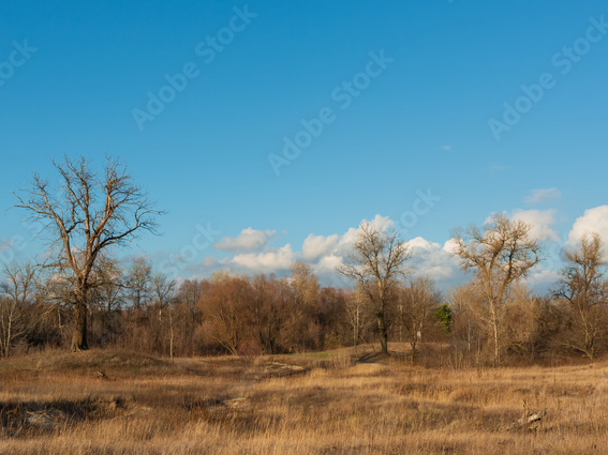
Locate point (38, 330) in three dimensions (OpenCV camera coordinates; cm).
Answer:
(-3008, 1170, 6070)

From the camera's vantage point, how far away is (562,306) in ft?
198

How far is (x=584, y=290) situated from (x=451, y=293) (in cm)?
1828

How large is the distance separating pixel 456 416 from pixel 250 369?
62.3 feet

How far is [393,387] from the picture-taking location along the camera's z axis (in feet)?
82.6

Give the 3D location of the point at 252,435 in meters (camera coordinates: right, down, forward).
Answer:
(-1.36, 5.38, 14.35)

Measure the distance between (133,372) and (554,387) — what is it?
2004 cm

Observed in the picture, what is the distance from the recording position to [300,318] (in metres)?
72.8

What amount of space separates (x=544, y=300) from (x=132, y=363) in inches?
1848

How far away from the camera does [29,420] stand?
1521cm

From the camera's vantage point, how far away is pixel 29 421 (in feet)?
49.6

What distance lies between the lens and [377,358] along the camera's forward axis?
158 ft

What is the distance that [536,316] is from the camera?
5718 cm

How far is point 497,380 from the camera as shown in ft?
90.5

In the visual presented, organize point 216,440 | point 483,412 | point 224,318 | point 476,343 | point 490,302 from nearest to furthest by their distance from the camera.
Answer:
point 216,440
point 483,412
point 490,302
point 476,343
point 224,318

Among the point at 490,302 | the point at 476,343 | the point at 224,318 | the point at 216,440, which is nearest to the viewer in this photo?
the point at 216,440

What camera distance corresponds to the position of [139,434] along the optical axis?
13.8m

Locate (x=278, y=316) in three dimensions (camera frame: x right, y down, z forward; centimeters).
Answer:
(-342, 1135, 7073)

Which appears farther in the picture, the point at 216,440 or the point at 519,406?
the point at 519,406

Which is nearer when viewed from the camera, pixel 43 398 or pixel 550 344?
pixel 43 398

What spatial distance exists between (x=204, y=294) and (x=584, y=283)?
4389cm

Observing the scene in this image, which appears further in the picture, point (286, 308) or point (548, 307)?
point (286, 308)

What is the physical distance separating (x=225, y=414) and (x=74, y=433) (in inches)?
223
